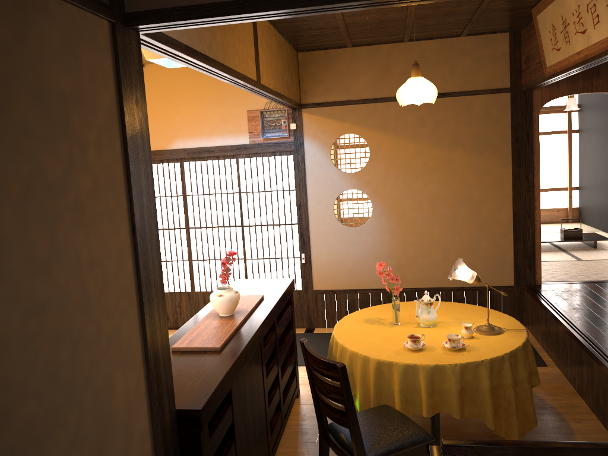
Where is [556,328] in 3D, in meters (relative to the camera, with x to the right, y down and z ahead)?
(2.16, 0.99, 4.50)

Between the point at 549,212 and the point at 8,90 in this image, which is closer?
the point at 8,90

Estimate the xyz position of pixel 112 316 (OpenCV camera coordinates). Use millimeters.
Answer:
(-620, 337, 1704)

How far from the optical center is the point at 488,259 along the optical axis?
5.55 m

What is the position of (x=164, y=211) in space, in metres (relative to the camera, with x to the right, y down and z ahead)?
(-2.20, -0.03, 8.30)

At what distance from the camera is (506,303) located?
18.3ft

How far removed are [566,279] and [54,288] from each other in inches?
217

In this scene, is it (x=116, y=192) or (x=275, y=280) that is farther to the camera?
(x=275, y=280)

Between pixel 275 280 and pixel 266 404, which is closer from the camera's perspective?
pixel 266 404

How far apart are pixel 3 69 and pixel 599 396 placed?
3951mm

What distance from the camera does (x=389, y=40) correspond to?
17.5ft

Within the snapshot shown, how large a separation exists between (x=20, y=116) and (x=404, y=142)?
181 inches

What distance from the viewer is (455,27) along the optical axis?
16.2 ft

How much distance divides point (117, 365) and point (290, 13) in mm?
1314

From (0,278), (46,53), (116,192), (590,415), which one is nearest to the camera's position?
(0,278)

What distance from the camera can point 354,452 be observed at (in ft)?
8.49

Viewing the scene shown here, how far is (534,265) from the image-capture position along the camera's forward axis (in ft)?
18.0

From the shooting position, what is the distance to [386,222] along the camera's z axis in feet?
18.6

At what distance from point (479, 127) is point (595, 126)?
166 inches

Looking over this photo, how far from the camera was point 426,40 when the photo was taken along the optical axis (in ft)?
17.7

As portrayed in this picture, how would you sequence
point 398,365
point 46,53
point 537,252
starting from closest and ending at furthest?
point 46,53 < point 398,365 < point 537,252

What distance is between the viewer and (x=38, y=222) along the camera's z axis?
1.37 metres

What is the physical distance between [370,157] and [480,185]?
1.18 m
